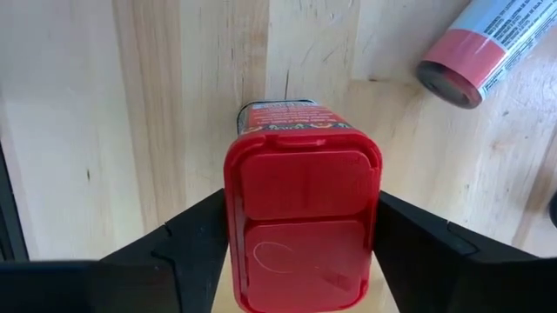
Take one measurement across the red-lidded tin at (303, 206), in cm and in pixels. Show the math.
True size: about 4.5 cm
Edge pixels: (226, 206), (375, 206)
Size in pixels = 375 - 226 = 149 px
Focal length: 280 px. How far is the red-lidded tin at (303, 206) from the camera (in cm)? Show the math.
Distance = focal length * true size / size in pixels = 280 * 4.5 / 149 = 8.5 cm
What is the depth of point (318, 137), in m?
0.080
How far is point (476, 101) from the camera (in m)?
0.129
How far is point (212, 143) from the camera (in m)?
0.158
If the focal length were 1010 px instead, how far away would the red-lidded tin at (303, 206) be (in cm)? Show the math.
Distance = focal length * true size / size in pixels = 1010 * 4.5 / 149 = 30.5 cm
